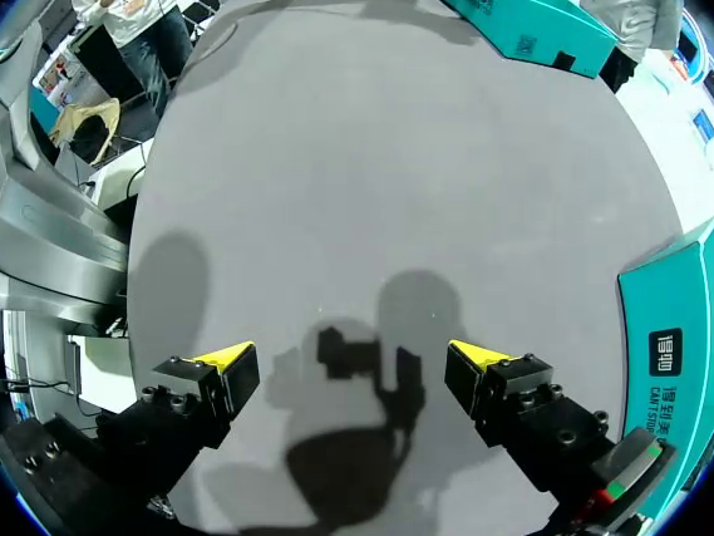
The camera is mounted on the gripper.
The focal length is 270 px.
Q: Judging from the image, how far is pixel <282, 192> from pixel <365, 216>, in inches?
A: Approx. 3.6 inches.
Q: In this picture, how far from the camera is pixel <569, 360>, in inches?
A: Approx. 7.9 inches.
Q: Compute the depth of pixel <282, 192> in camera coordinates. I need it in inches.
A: Approx. 10.3 inches.
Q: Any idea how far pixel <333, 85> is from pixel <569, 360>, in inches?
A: Approx. 17.3 inches.
